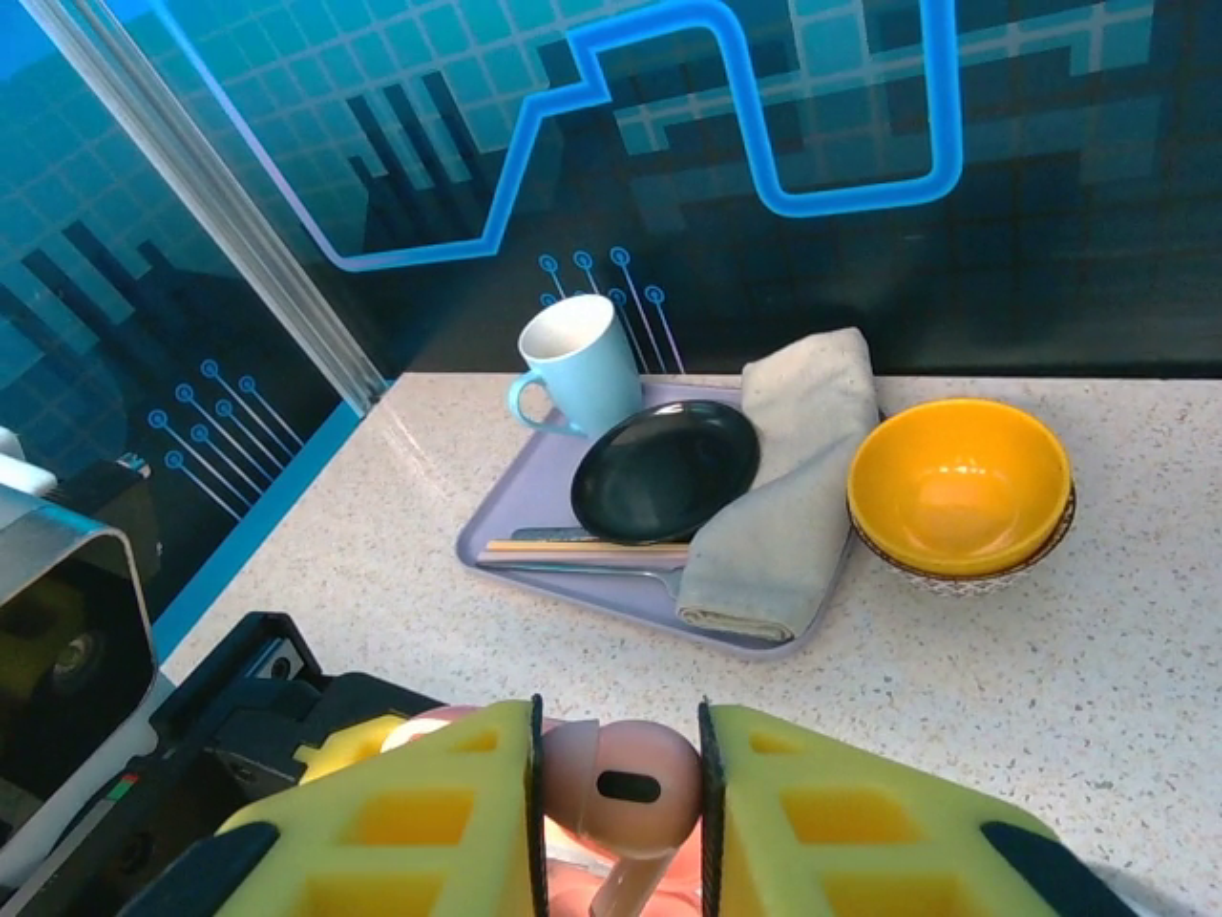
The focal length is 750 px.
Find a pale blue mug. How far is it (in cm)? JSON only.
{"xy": [575, 348], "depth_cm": 62.5}
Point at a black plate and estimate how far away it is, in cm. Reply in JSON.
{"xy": [663, 472], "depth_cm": 57.7}
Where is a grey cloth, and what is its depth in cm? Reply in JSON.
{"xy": [766, 558], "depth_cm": 46.2}
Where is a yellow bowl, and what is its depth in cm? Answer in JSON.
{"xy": [961, 482], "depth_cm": 44.0}
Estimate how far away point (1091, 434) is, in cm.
48.1
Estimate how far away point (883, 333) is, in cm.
56.5
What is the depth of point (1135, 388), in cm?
49.3
